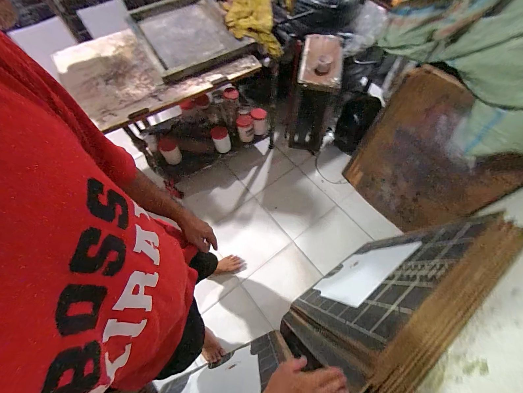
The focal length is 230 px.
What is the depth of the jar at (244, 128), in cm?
151.7
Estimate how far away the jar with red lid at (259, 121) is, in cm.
152.8
